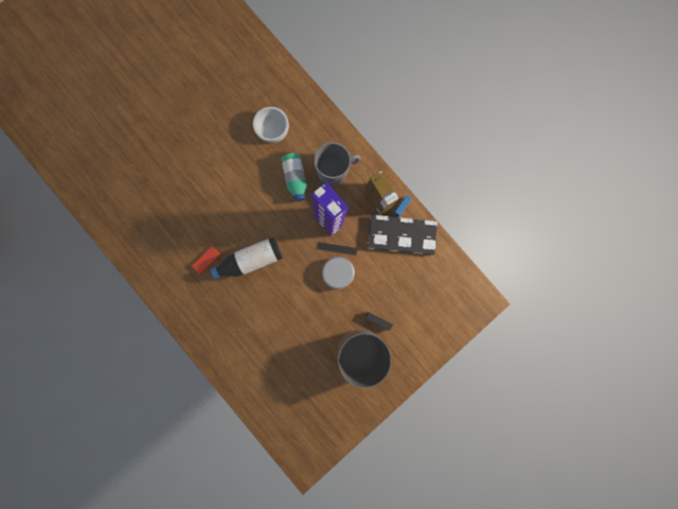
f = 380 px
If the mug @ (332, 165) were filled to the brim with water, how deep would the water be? About 8.1 centimeters
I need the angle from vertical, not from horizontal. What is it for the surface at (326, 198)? About 89°
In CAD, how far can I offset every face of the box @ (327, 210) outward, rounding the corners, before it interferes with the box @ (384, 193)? About 10.7 centimeters
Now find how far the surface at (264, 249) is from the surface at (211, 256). About 15.6 centimeters
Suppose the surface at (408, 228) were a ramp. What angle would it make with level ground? About 0°
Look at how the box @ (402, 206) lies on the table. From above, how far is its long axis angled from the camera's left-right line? About 54°
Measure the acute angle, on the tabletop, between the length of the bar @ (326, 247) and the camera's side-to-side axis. About 9°
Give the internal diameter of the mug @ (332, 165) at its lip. About 8.8 centimeters
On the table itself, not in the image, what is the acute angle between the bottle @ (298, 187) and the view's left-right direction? About 78°
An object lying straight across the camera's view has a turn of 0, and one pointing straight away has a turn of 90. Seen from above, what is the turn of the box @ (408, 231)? About 5°
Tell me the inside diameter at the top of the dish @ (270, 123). About 8.4 centimeters
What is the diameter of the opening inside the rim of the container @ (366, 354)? About 12.2 centimeters
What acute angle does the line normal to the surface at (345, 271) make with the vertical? About 0°
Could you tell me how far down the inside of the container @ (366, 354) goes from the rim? About 11.0 centimeters
